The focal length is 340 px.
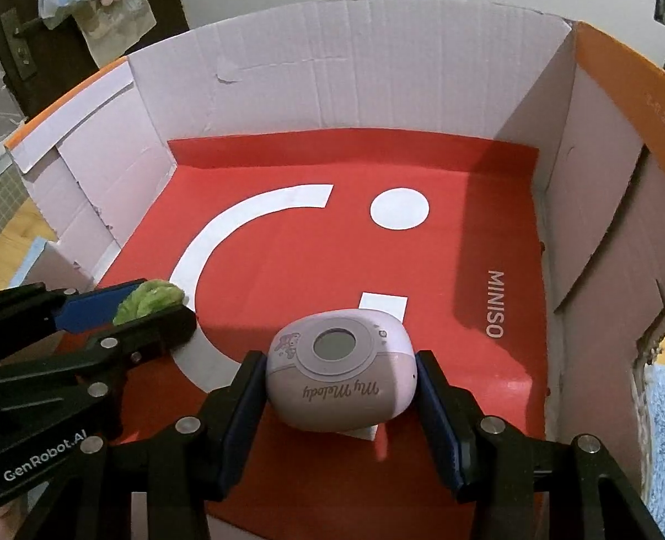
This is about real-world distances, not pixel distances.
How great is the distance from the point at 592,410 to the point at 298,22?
218mm

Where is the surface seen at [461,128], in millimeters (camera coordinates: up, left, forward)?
(79, -71, 167)

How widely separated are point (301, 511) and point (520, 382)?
0.310ft

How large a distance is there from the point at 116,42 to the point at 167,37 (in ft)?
0.92

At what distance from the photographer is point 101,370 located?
0.309 ft

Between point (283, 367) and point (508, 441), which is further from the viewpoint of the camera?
point (283, 367)

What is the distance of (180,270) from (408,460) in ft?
0.51

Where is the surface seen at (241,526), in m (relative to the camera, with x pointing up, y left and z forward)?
(-0.092, 0.033, 0.093)

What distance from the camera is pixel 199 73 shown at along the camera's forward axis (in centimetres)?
18.2

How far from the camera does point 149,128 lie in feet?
0.71

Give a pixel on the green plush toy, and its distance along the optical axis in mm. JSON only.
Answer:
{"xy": [148, 298], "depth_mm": 141}

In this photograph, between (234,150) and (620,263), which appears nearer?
(620,263)

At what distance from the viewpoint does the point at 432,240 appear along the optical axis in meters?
0.17

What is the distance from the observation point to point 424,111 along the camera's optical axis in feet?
0.55

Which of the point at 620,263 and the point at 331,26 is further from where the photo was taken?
the point at 331,26

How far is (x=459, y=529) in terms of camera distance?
8.2 cm

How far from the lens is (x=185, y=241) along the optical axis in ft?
0.65

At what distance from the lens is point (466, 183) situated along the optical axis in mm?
182
